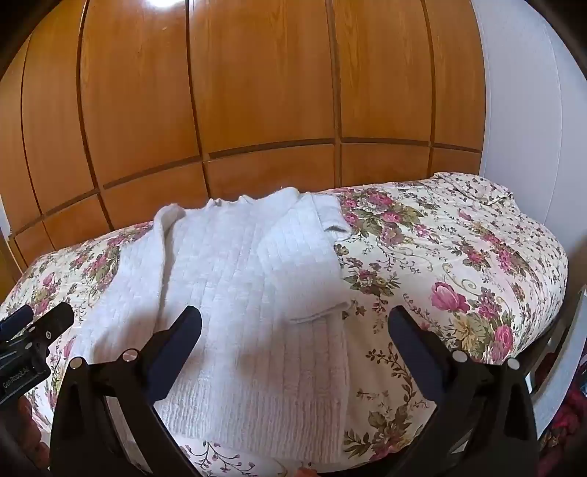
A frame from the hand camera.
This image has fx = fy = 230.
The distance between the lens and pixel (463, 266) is 31.5 cm.
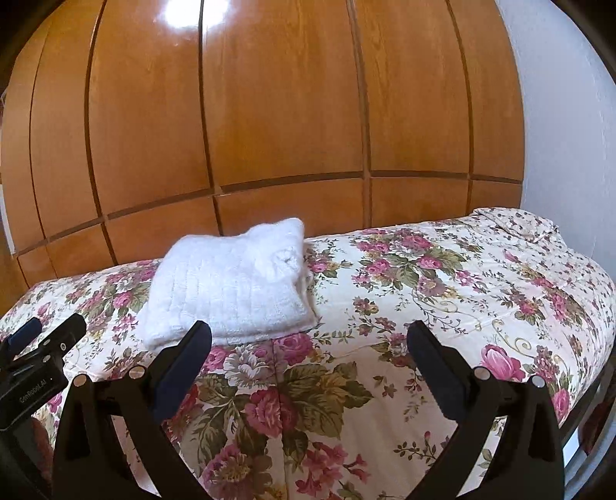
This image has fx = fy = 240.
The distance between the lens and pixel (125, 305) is 34.1 cm.
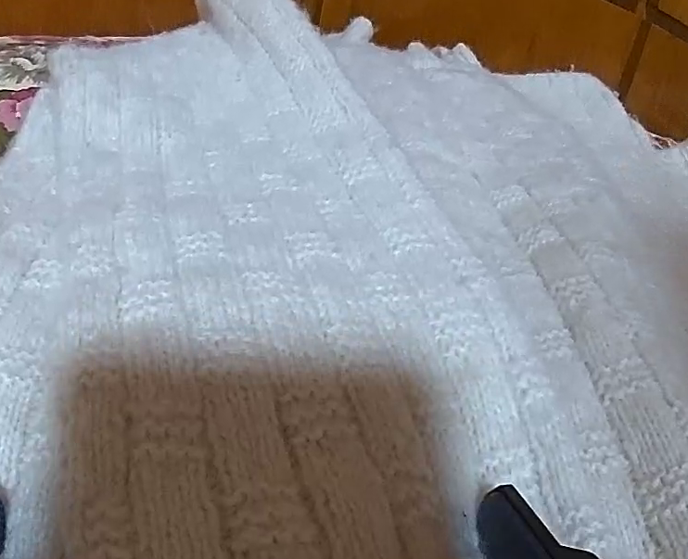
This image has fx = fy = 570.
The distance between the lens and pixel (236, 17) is 26.6 cm.
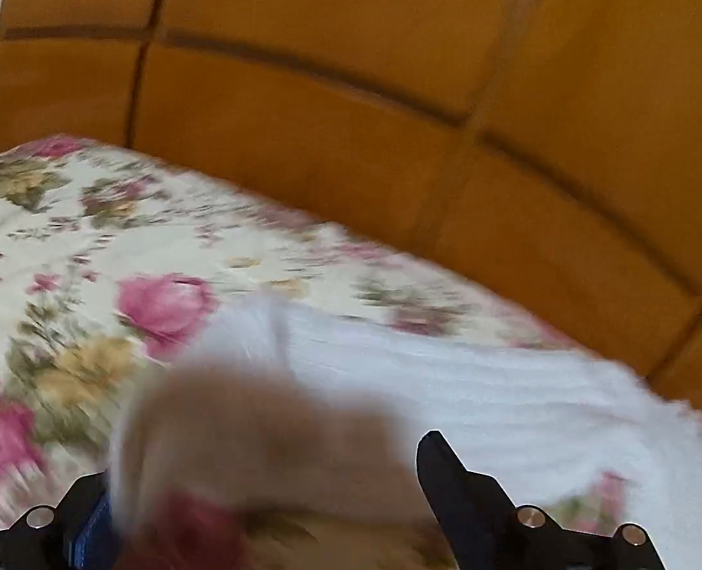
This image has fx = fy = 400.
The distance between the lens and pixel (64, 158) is 28.6 cm.
